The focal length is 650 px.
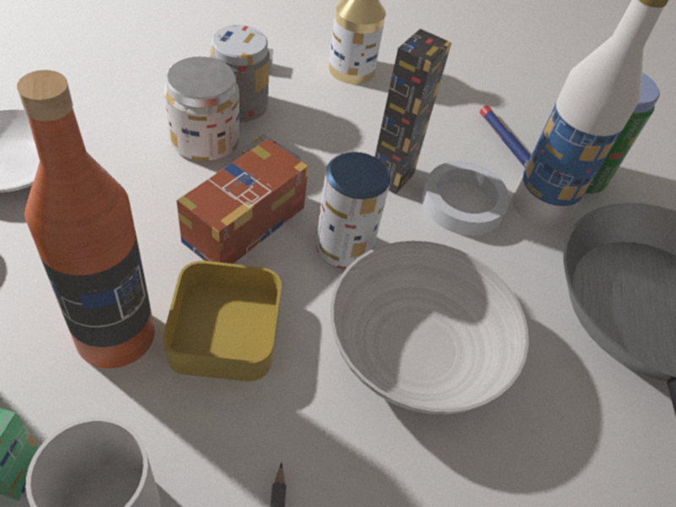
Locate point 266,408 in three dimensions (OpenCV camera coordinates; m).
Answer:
(-0.067, 0.146, 0.613)

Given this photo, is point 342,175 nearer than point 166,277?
Yes

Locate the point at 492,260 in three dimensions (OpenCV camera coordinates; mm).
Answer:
(180, 8, 759)

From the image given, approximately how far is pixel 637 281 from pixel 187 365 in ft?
1.700

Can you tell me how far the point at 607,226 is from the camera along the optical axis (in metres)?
0.781

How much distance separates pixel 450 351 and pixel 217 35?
0.471m

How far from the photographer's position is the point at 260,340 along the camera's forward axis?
2.144ft

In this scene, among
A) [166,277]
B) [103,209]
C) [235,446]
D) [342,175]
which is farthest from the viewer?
[166,277]

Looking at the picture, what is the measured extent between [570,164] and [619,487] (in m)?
0.336

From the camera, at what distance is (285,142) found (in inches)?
33.21

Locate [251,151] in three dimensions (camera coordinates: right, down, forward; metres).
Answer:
(-0.097, -0.113, 0.725)

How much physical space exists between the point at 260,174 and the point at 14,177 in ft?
0.958

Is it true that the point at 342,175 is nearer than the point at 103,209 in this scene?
No

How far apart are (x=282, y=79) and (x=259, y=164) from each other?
10.13 inches

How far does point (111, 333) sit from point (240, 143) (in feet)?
1.125

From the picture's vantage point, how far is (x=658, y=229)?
0.789 metres

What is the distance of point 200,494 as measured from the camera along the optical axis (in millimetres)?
557

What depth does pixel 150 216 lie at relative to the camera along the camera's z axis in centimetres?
74.1

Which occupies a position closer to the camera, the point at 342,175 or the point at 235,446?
the point at 235,446

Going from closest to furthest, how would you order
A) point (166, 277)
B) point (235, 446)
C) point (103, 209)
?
1. point (103, 209)
2. point (235, 446)
3. point (166, 277)

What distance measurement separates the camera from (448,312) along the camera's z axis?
696 millimetres

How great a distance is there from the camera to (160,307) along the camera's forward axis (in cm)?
66.8

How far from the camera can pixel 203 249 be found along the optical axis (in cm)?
69.5
